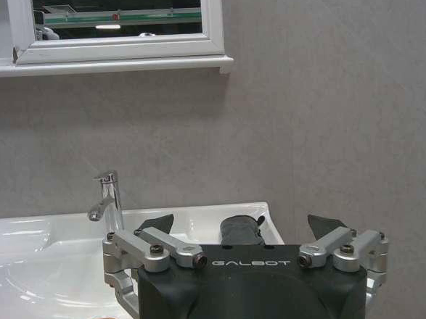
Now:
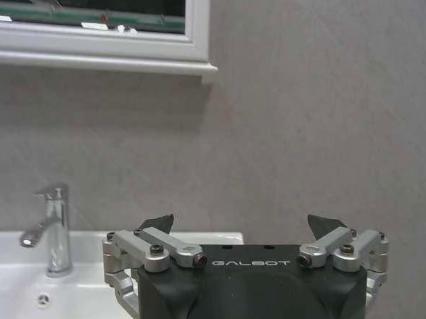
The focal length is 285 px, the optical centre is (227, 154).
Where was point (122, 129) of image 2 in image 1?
[155, 120]
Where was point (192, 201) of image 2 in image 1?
[221, 178]
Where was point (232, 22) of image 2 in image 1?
[242, 15]
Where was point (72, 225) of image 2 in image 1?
[123, 205]
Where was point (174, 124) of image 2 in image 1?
[199, 111]
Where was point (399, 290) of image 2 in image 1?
[415, 245]
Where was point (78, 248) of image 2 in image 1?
[128, 223]
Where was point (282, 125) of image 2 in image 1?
[295, 103]
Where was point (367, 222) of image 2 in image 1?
[381, 185]
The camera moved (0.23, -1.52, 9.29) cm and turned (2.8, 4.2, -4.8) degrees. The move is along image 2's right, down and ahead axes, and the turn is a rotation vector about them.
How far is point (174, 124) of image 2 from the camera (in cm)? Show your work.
Same point in image 1: (199, 111)
Lens distortion: small
Without the rotation = (199, 111) rotated by (-2.8, -4.2, 4.8) degrees = (181, 122)
Disparity in x = 181 - 174 = 7 px, too small to triangulate
Estimated depth ≈ 68.5 cm
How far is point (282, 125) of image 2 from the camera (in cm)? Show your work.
Same point in image 1: (295, 103)
Lens distortion: small
Without the rotation = (295, 103) rotated by (-2.8, -4.2, 4.8) degrees = (276, 123)
Disparity in x = 276 - 282 = -6 px, too small to triangulate
Estimated depth ≈ 71.7 cm
